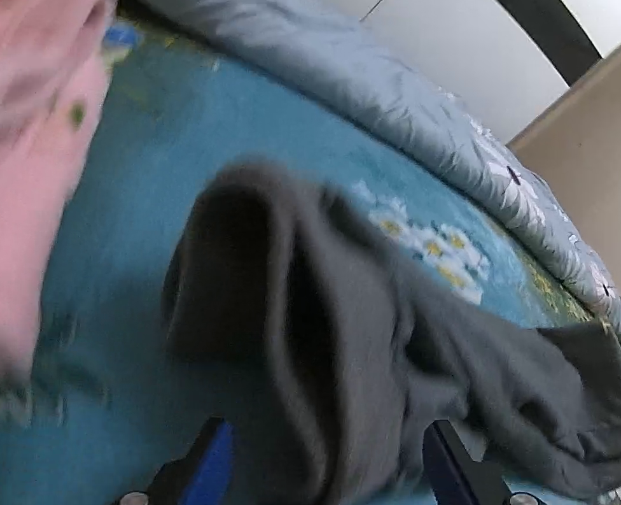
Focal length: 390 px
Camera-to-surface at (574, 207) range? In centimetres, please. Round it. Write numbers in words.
two hundred fifty-one centimetres

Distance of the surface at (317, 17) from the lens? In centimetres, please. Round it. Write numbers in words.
fifty-seven centimetres

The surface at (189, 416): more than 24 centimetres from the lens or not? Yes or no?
no

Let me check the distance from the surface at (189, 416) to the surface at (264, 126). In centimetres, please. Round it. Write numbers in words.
thirty centimetres

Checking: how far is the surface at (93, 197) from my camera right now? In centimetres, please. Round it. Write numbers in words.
twenty centimetres

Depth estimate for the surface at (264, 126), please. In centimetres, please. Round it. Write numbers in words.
thirty-seven centimetres

